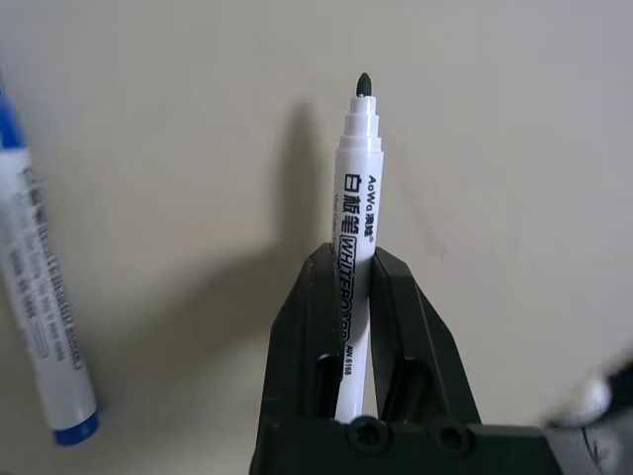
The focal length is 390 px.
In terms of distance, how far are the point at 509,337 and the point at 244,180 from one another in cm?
12.1

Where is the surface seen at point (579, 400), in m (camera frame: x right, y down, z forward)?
(0.117, 0.070, 0.171)

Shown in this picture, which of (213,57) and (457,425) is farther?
(213,57)

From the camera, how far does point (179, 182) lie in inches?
5.19

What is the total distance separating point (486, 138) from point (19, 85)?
15.3 centimetres

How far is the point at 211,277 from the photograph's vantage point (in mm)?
141

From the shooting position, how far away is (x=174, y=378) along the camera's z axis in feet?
0.488

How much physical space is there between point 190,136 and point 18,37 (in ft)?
0.185

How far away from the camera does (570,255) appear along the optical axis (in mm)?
151

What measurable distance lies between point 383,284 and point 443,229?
2.01 inches

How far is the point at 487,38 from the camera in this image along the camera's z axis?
12.8 centimetres

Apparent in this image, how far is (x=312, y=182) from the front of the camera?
0.137m

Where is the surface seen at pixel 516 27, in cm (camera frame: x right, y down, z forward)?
(6.7, -7.2, 12.8)

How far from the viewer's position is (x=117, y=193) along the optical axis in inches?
5.13

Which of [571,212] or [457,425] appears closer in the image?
[457,425]

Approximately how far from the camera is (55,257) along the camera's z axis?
5.14 inches

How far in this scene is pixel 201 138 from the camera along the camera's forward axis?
0.424 feet

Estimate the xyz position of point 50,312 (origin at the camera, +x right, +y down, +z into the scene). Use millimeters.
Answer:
(-87, 23, 126)

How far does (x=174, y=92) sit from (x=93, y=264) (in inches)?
2.57

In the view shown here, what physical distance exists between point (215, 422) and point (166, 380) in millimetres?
26
